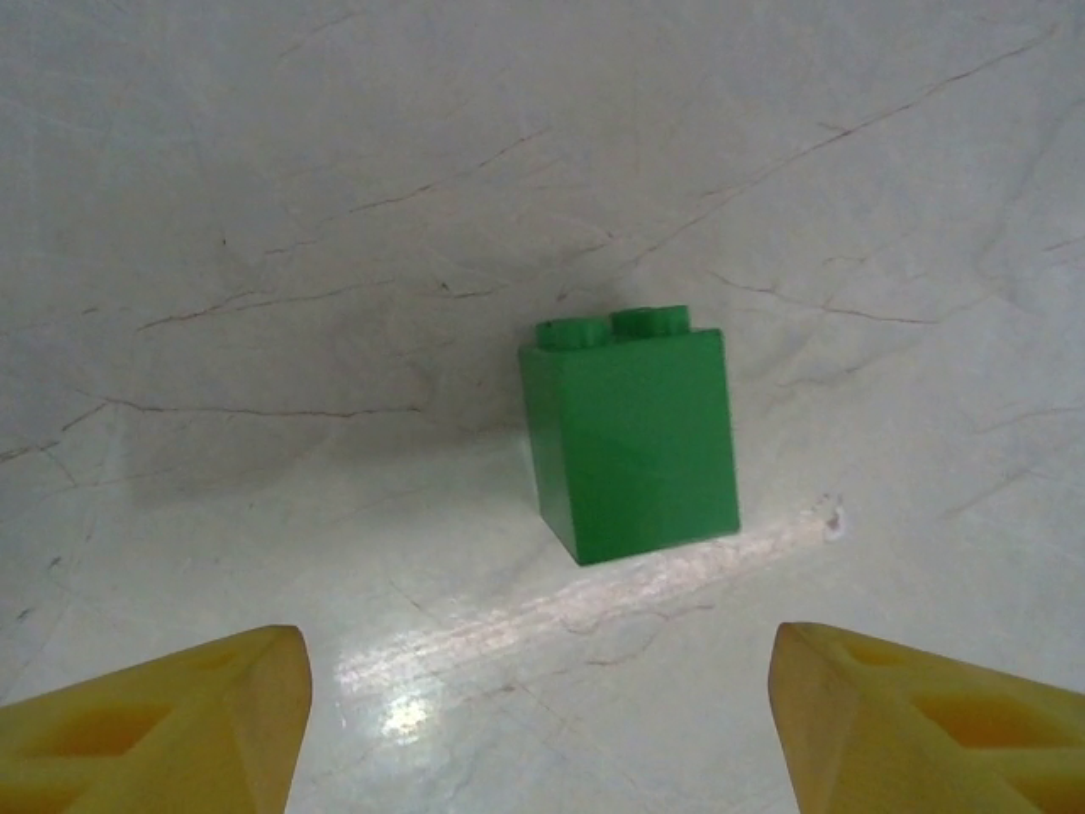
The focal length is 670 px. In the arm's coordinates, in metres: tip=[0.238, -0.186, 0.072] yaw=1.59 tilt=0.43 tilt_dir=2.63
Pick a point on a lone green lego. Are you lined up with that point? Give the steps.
Lone green lego: at (629, 436)
Going straight down, the gripper lands at: (479, 549)
Offset right in the image: about 0.023 m
Offset up in the image: about 0.028 m
Image right, in the arm's axes = (cos(yaw), sin(yaw)) = (cos(1.59), sin(1.59)) = (-0.019, 1.000)
Image up, in the arm's axes = (-sin(yaw), cos(yaw)) = (-1.000, -0.019)
Move = offset right * image right + offset up * image up = 0.023 * (-0.019, 1.000) + 0.028 * (-1.000, -0.019) = (-0.028, 0.022) m
New position = tip + move = (0.238, -0.186) + (-0.028, 0.022) = (0.210, -0.164) m
Length of the move = sqrt((-0.028)^2 + 0.022^2) = 0.036 m
Lined up (within 0.02 m)? 0.036 >= 0.02, so no
